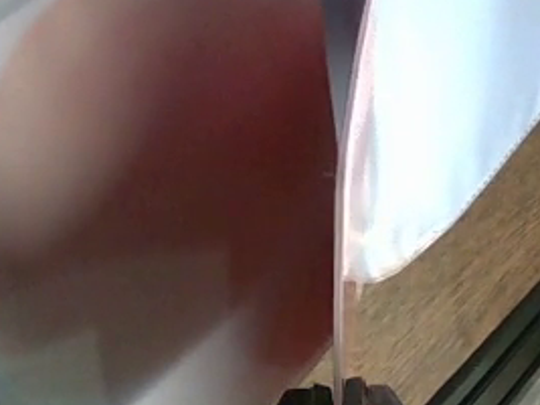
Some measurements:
> Which has the lower depth value, the spot at (106, 256) or the spot at (298, 383)?
The spot at (106, 256)
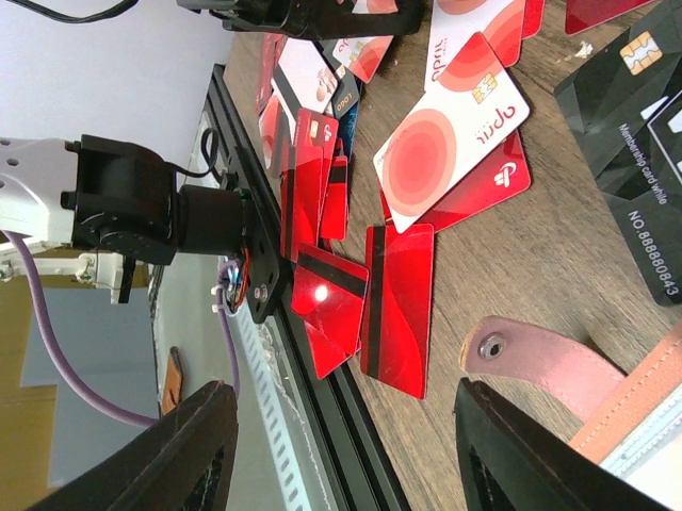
> Which has the lower depth value, the spot at (638, 187) or the spot at (328, 286)?
The spot at (638, 187)
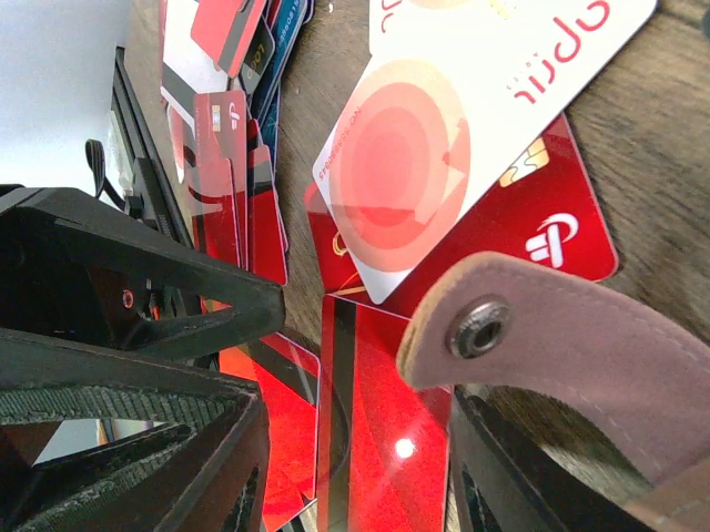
> Which has the lower depth value, the spot at (210, 128) or the spot at (356, 79)?
The spot at (356, 79)
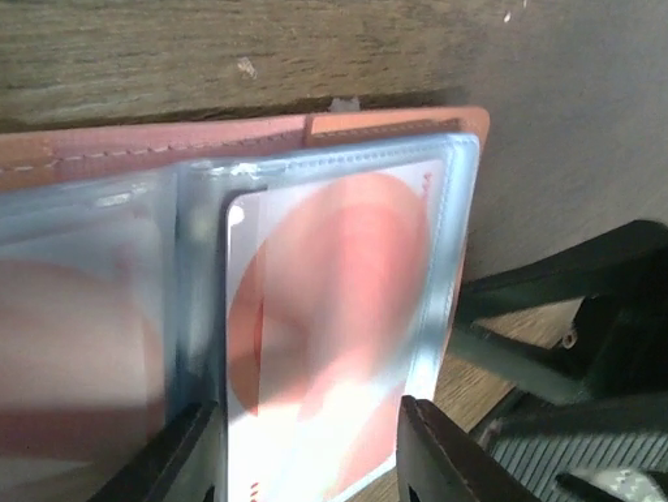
> Which has the lower depth value, the spot at (389, 58) or the spot at (160, 51)?
The spot at (160, 51)
